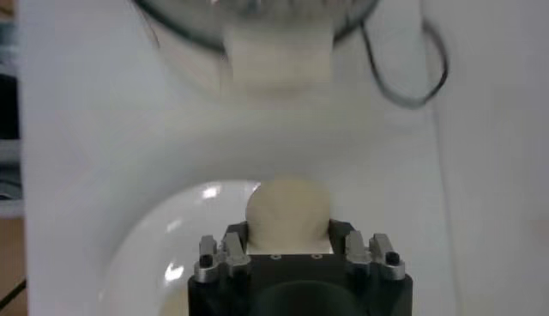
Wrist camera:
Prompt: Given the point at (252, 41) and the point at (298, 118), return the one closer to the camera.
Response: point at (252, 41)

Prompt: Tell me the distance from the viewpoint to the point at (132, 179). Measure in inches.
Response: 14.4

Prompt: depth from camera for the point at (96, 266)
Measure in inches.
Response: 13.8

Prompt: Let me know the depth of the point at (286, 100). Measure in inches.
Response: 16.3

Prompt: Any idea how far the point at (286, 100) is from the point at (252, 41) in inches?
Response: 8.4

